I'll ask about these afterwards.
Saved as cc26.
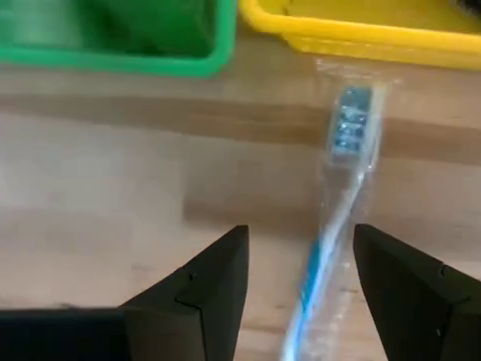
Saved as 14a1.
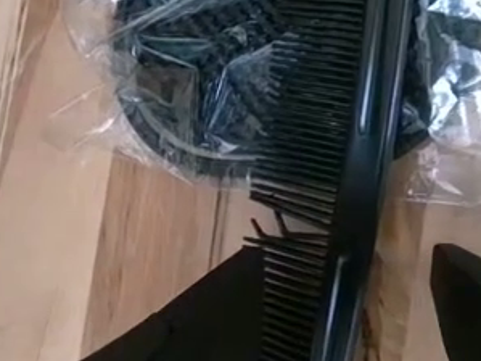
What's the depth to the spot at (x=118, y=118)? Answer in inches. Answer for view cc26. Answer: around 6.1 in
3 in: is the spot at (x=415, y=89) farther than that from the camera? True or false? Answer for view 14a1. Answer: true
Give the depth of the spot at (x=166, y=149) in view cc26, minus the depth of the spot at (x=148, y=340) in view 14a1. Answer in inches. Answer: 3.4 in
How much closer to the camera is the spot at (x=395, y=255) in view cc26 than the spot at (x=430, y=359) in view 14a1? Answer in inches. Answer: 1.3 in
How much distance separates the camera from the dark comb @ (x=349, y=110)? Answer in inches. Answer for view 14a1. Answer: around 4.2 in
